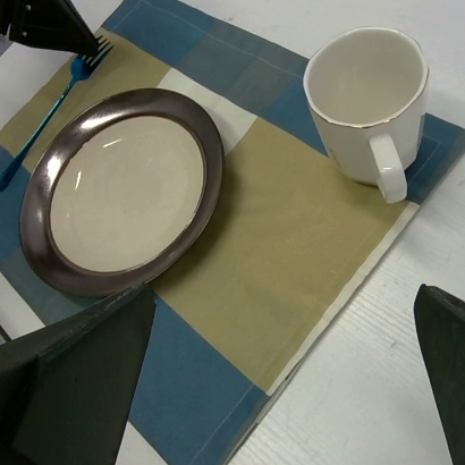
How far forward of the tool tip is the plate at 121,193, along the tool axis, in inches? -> 9.4 in.
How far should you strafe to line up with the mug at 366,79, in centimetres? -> Right: 6.3 cm.
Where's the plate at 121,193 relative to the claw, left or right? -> Left.
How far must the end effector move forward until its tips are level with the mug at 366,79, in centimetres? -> 22.5 cm.
